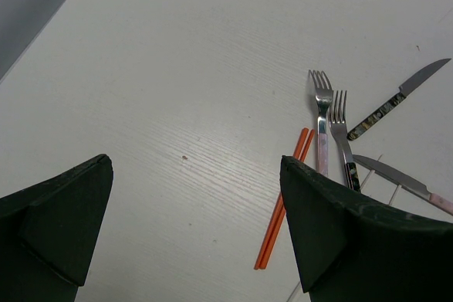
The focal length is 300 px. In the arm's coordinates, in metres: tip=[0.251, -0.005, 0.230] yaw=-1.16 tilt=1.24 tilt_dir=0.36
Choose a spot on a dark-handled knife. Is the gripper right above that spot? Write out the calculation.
Dark-handled knife: pixel (400, 93)
Where the gripper would land: (173, 205)
Offset right in the picture: about 0.322 m
Offset up in the picture: about 0.164 m
Picture right, in the arm's axes = (cos(yaw), sin(yaw)) = (cos(-1.16), sin(-1.16)) = (0.399, -0.917)
Picture up, in the arm's axes = (-sin(yaw), cos(yaw)) = (0.917, 0.399)
Move = offset right * picture right + offset up * picture up = 0.322 * (0.399, -0.917) + 0.164 * (0.917, 0.399) = (0.279, -0.230) m
Goal = tip + move = (0.251, -0.005) + (0.279, -0.230) = (0.530, -0.235) m
Distance to move = sqrt(0.279^2 + (-0.230)^2) = 0.362 m
Lined up (within 0.02 m)? 0.362 >= 0.02, so no
